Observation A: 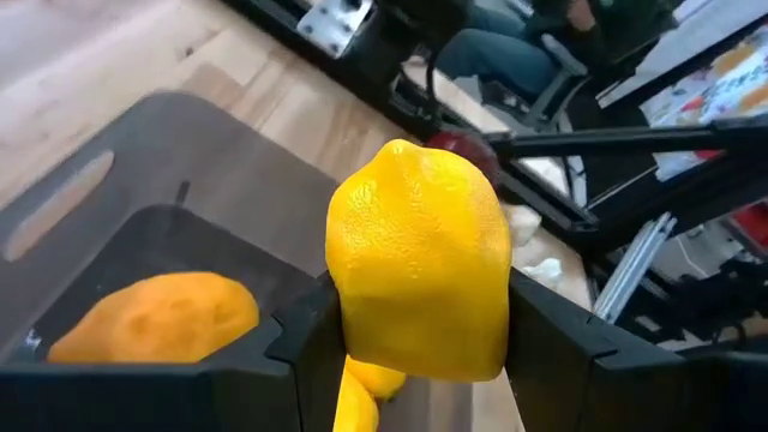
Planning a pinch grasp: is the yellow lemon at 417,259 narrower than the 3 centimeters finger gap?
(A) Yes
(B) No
(B)
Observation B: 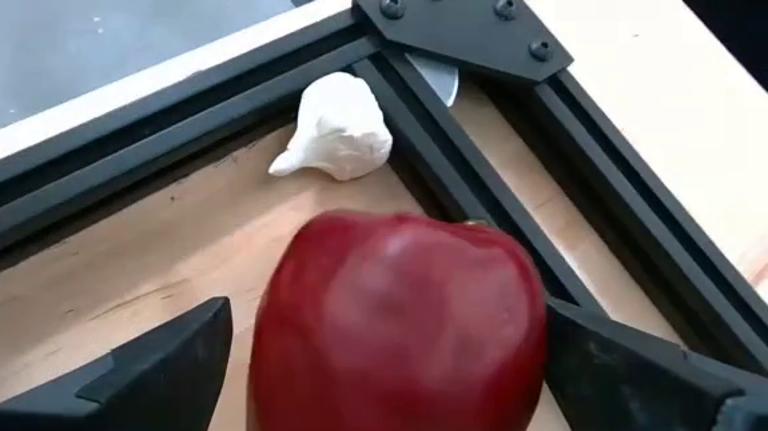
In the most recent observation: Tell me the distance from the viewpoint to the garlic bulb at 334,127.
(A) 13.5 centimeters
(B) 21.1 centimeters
(A)
